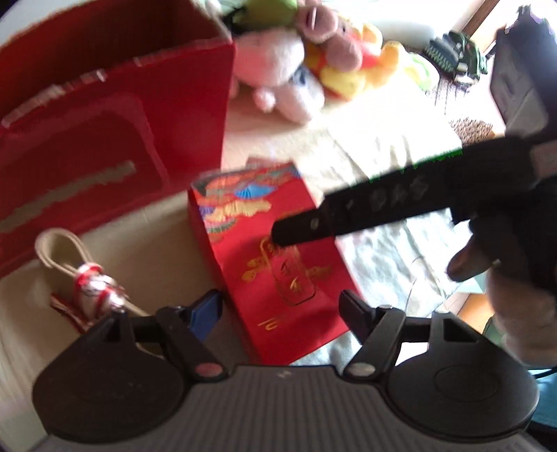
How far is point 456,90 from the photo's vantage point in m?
0.854

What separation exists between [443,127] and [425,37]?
0.935 metres

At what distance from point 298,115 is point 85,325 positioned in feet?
0.895

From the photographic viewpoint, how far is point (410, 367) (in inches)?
2.27

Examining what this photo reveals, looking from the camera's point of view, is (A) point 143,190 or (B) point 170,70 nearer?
(B) point 170,70

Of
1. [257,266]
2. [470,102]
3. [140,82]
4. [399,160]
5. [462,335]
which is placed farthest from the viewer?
[470,102]

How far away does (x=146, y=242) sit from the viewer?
18.3cm

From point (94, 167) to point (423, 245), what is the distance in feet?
0.992

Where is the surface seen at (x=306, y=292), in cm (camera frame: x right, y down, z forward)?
(1.1, 3.6, 15.0)

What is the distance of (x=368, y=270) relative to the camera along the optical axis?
22.6cm

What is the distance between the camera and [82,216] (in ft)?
0.500

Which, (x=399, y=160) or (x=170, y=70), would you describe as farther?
(x=399, y=160)

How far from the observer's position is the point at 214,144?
178 millimetres

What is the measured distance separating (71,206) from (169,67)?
0.119m

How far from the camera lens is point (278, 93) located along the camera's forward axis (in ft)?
0.786

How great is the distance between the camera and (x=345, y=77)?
0.268 m

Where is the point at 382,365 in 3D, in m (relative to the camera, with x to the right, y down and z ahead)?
(0.026, 0.037, 0.061)

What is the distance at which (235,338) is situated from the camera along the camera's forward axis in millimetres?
175

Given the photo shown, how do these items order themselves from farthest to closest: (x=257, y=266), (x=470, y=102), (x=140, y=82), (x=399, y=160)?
1. (x=470, y=102)
2. (x=399, y=160)
3. (x=257, y=266)
4. (x=140, y=82)

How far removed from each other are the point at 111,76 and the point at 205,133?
0.273 ft

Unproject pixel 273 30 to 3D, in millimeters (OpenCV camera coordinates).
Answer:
(-15, -211, 212)

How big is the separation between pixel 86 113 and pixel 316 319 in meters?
0.170

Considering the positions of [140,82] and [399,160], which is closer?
[140,82]
